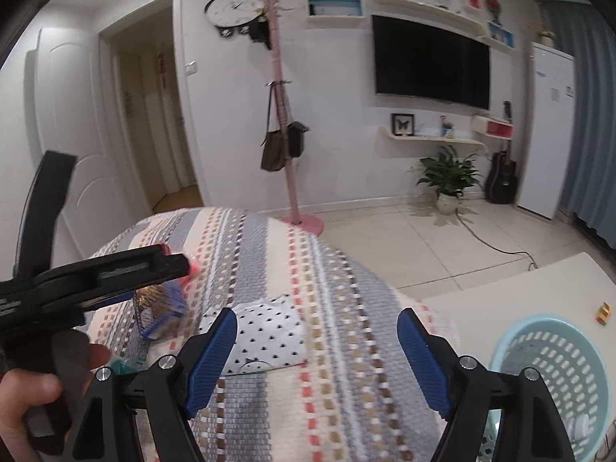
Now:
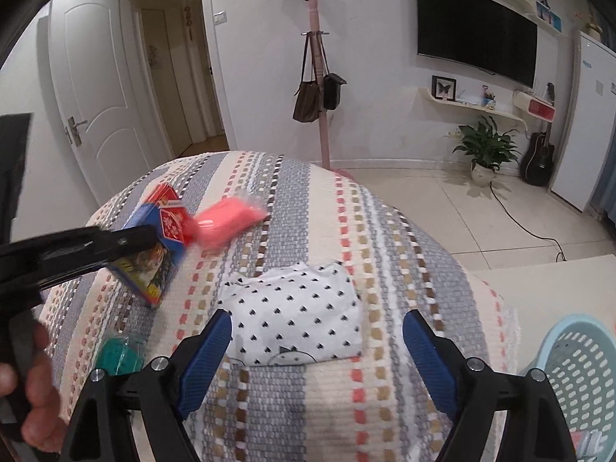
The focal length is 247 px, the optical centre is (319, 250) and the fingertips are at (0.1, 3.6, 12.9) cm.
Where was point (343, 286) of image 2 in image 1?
[289, 311]
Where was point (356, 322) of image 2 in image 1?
[301, 337]
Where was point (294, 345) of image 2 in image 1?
[256, 356]
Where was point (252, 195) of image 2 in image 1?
[222, 247]
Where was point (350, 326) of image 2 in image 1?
[296, 340]
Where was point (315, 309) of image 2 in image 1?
[269, 329]
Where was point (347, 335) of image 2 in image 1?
[294, 347]
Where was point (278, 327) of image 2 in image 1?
[243, 343]
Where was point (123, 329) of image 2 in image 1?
[123, 356]
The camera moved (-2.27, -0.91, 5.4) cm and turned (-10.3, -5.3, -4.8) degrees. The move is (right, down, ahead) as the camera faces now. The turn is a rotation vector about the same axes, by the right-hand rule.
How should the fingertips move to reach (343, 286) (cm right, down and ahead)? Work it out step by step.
Match in image 1: (289, 311)
Lens distortion: small
With the camera's turn undone = (289, 311) rotated by (10.3, 5.3, 4.8) degrees = (310, 263)
Shift in x = 310 − 343 = -33 px
Pixels from centre = 310 − 319 = -9 px
Depth = (focal length × move right − pixels from centre × move ahead) / shift = (247 × (-2.27) − (-9) × 5.4) / (-33) = (-560.69 − (-48.6)) / (-33) = -512.09 / (-33) = 15.5 cm
Right of the camera = (x − centre x) × depth / focal length = (343 − 319) × 15.5 / 247 = 1.5 cm
Down from the camera = (y − centre y) × depth / focal length = (286 − 250) × 15.5 / 247 = 2.3 cm
Offset = (right, down, depth) − fingertips = (1.5, 2.3, 15.5) − (0.1, 3.6, 12.9) = (1.4, -1.3, 2.6) cm
If I closed now, would that point be between the fingertips? no
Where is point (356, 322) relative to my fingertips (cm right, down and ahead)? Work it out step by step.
Match in image 1: (301, 337)
Lens distortion: too large to triangulate
Depth ≈ 13.8 cm
Right of the camera ≈ 2.1 cm
Down from the camera ≈ 4.2 cm
Offset = (right, down, depth) − fingertips = (2.1, 4.2, 13.8) − (0.1, 3.6, 12.9) = (2.0, 0.6, 0.9) cm
If I closed now, would that point be between the fingertips? maybe
